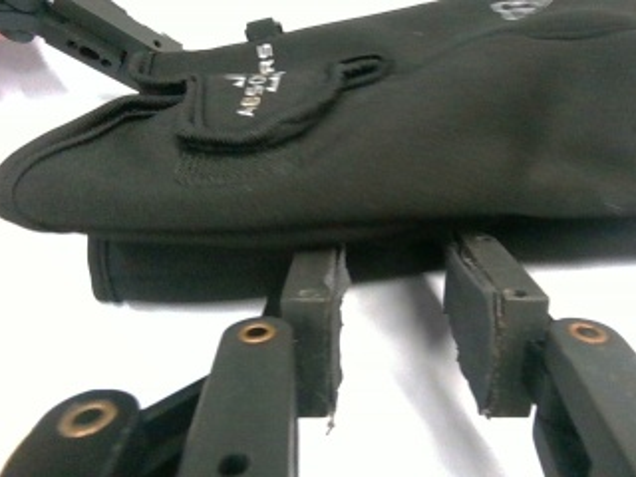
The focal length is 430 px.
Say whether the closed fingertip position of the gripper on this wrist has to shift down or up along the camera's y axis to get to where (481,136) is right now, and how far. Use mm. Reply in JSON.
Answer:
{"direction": "up", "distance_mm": 29}

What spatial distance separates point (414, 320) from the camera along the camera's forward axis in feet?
0.390

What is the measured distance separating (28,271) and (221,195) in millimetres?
98

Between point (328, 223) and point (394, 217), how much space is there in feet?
0.046

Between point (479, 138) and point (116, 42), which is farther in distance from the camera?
point (116, 42)

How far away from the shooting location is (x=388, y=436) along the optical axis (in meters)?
0.115

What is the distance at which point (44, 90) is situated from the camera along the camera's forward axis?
18.8 cm

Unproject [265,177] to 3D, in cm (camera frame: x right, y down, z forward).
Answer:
(-1.1, -1.3, 9.0)

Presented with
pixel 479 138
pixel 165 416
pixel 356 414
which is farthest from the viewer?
pixel 356 414

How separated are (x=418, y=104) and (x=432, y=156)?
0.012 m

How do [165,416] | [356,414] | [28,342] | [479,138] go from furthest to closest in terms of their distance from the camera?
[28,342], [356,414], [479,138], [165,416]

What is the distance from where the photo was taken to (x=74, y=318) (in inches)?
5.25

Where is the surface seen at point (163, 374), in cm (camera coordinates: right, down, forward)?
(-4.2, 3.7, 12.2)

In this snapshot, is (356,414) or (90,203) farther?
(356,414)

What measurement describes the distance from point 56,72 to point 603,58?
20.3 centimetres

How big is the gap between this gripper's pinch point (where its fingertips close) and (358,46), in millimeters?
61

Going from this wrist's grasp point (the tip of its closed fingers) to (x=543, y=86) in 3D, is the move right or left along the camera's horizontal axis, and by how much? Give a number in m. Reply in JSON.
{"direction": "right", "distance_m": 0.032}

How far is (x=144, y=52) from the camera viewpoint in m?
0.144

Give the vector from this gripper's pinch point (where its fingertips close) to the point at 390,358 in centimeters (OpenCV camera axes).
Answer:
(0.2, 2.9, 1.3)

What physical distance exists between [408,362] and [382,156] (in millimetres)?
65

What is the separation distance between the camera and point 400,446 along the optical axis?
0.113 meters

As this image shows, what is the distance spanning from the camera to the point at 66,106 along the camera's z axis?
7.17 inches

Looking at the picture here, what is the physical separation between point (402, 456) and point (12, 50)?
22.6 cm

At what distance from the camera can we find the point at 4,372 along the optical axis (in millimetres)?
135

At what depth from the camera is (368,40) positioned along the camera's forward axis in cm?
12.0

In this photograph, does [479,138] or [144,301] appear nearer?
[479,138]

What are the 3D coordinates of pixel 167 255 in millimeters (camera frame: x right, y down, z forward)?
(-37, 4, 111)
